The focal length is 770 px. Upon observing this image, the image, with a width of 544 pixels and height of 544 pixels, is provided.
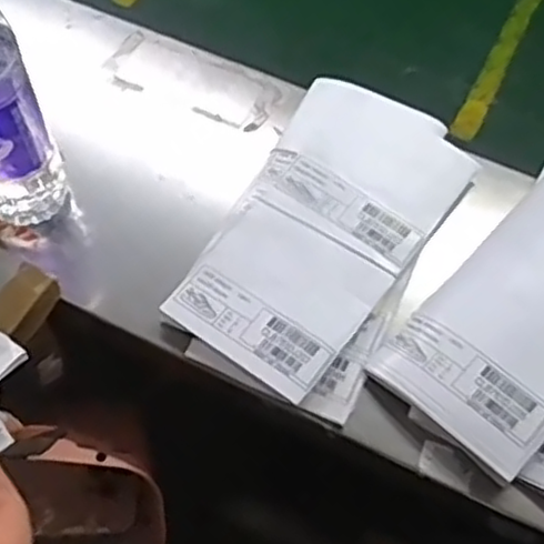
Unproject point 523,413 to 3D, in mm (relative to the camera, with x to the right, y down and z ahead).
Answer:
(162, 91, 496)

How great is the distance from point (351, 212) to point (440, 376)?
0.141m

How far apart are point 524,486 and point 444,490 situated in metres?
0.050

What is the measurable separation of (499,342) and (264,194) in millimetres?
202

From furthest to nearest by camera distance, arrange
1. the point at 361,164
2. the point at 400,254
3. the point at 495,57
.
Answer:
1. the point at 495,57
2. the point at 361,164
3. the point at 400,254

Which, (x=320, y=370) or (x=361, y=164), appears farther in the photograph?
(x=361, y=164)

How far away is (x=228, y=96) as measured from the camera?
65.2 centimetres

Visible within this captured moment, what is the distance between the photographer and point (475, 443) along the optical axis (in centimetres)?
48.8

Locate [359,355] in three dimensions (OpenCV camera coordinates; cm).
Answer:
(6.0, 5.8, 53.2)

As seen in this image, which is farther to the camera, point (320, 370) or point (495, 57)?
point (495, 57)

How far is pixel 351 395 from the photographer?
1.702ft

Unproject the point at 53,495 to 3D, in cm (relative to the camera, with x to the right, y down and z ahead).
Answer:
(-17.9, 18.4, 63.0)

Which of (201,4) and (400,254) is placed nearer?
(400,254)

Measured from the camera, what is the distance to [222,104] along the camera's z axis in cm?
64.7

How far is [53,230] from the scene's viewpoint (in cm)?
58.8

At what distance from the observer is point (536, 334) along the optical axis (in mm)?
523

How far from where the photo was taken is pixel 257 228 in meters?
0.573

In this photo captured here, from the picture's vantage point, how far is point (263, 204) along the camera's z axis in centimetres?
58.3

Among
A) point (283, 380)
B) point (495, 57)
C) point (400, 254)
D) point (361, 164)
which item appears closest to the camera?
point (283, 380)

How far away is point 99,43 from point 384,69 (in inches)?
10.23

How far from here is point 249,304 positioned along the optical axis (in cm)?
54.0

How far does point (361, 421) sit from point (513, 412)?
0.098 m

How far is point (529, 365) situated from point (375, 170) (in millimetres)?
206
